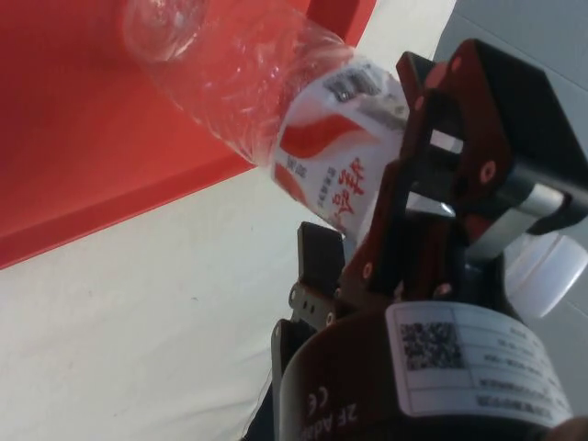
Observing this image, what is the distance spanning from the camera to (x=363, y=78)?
8.80 inches

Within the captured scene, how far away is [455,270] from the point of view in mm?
141

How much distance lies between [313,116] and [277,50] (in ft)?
0.129

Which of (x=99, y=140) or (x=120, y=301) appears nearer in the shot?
(x=99, y=140)

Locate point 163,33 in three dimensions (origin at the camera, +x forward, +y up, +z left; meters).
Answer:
(0.263, 0.092, 0.062)

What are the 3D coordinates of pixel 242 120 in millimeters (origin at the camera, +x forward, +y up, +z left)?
(241, 47, 23)

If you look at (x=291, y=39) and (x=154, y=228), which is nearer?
(x=291, y=39)

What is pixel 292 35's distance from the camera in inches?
9.32

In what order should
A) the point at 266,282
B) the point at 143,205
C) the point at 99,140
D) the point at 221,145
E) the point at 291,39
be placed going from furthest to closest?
the point at 266,282, the point at 221,145, the point at 143,205, the point at 99,140, the point at 291,39

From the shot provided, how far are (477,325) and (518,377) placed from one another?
0.013 m

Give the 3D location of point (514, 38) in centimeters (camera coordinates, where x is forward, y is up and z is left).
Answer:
(102.7, 35.1, -40.0)

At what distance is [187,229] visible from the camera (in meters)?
0.451

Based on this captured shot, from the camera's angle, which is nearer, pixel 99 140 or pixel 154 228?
pixel 99 140

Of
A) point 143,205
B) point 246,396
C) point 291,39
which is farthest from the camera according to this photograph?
point 246,396

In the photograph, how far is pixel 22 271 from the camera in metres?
0.338

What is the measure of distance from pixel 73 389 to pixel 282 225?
25.1 cm

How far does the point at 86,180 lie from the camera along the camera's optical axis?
32.5 centimetres

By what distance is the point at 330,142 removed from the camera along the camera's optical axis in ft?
0.696

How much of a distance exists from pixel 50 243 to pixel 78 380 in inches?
8.28

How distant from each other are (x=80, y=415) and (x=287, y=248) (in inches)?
10.72

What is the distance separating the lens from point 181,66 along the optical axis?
26.4cm

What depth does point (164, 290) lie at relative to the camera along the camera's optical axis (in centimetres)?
49.1
